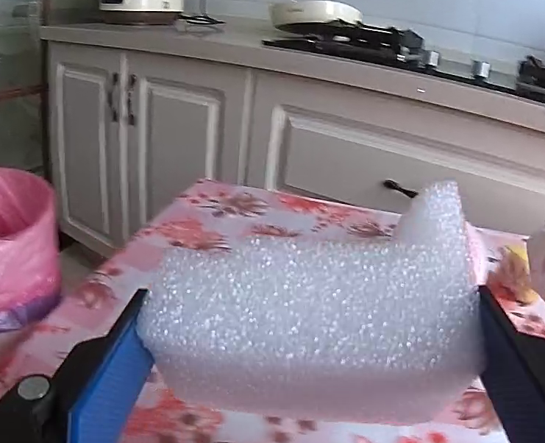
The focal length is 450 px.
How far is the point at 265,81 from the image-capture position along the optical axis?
0.864 meters

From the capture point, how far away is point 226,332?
9.9 centimetres

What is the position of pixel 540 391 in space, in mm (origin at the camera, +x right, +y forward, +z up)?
(48, 68, -33)

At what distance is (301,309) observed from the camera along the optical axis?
0.350 ft

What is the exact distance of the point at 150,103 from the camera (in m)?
1.045

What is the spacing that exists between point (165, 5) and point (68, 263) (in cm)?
91.9

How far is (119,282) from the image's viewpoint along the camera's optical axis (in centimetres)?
46.1

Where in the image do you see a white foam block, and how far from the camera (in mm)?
[315, 320], 106 mm

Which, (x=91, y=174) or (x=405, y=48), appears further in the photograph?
(x=91, y=174)

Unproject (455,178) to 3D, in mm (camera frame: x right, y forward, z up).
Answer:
(318, 744, 72)

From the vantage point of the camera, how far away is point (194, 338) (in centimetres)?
9.8

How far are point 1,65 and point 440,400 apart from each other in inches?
61.59

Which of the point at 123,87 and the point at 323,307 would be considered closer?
the point at 323,307

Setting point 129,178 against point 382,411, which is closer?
point 382,411

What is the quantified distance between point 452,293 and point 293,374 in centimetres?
4.3

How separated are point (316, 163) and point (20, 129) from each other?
1.121m

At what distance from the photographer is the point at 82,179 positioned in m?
1.299

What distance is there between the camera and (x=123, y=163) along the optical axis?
3.826 ft
